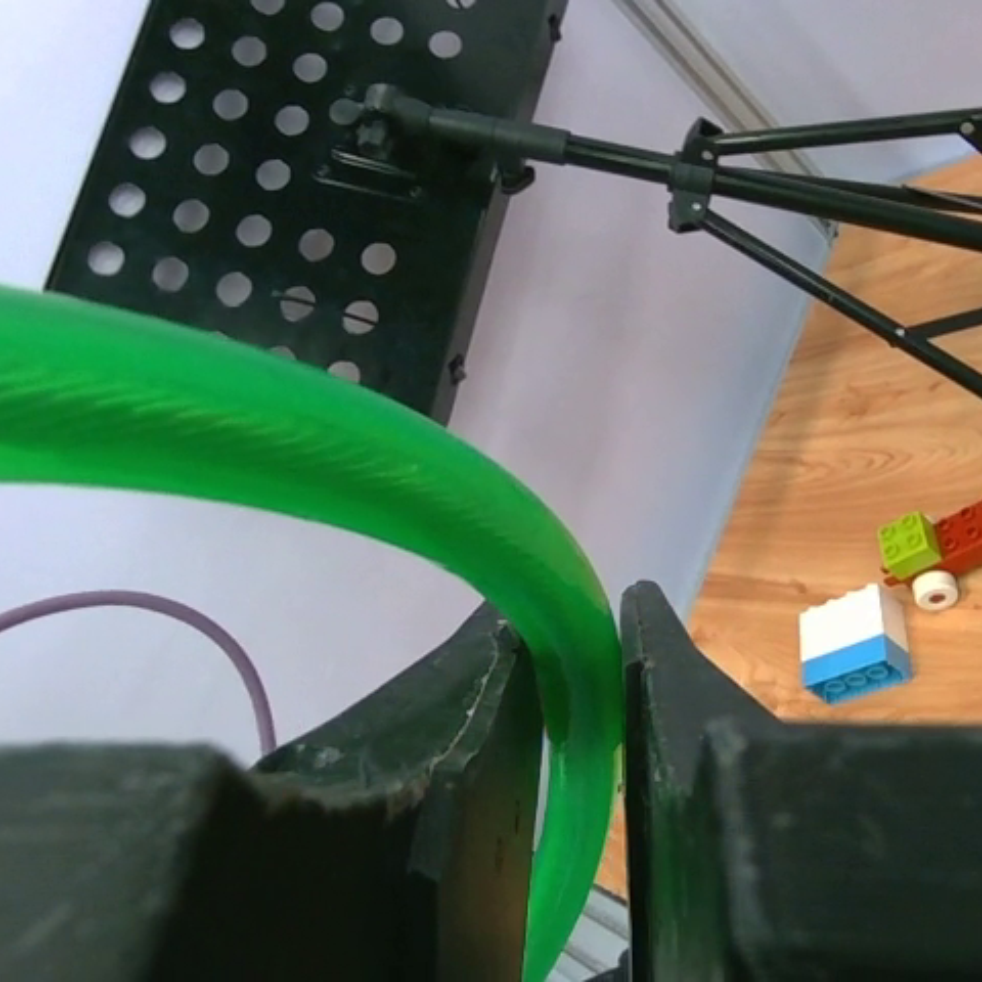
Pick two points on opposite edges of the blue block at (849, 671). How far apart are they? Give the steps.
Real span ≈ 6.8 cm
Edge pixels: (806, 686), (907, 653)
Apparent span = √((907 - 806)² + (686 - 653)²) = 106 px
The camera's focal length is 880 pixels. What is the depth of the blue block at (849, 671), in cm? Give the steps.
Depth = focal length · real span / apparent span = 880 · 6.8 / 106 = 56.5 cm
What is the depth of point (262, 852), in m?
0.04
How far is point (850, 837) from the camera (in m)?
0.03
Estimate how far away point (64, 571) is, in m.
0.55
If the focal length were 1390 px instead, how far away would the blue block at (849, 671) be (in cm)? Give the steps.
Depth = focal length · real span / apparent span = 1390 · 6.8 / 106 = 89.2 cm
